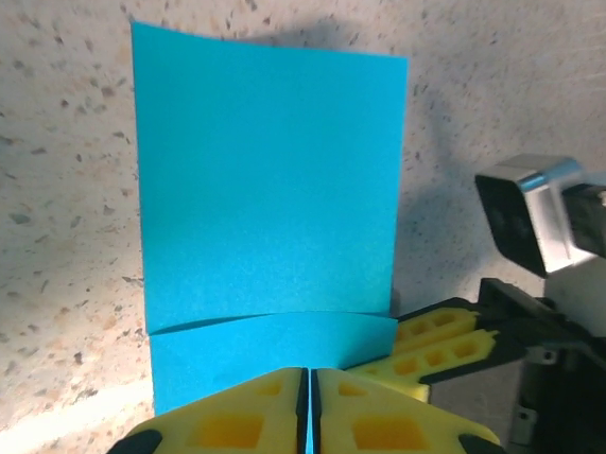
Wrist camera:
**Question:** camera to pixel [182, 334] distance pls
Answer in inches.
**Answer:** 5.4 inches

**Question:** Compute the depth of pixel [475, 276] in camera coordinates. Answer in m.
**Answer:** 0.271 metres

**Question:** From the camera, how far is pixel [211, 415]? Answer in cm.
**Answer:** 6.8 centimetres

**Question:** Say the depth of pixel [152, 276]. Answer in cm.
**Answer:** 12.8 centimetres

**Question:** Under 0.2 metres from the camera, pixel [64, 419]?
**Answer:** Yes

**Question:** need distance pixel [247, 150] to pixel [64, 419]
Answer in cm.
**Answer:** 9.7 centimetres

